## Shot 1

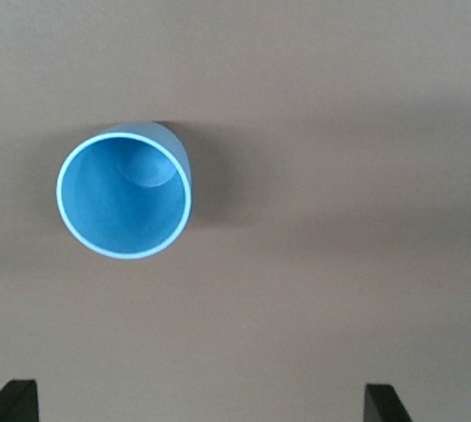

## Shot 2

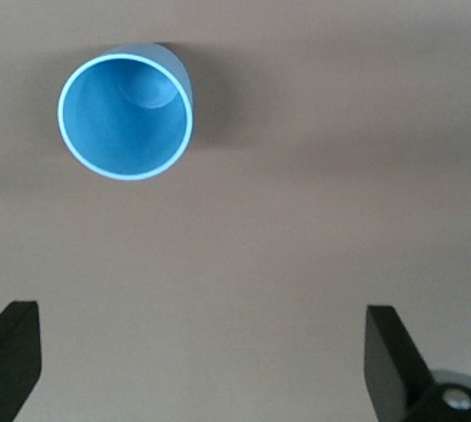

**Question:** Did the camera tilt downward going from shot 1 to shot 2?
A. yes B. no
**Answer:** A.

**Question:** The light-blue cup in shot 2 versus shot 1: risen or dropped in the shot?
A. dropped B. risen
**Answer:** B.

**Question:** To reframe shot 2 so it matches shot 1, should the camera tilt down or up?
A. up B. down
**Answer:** A.

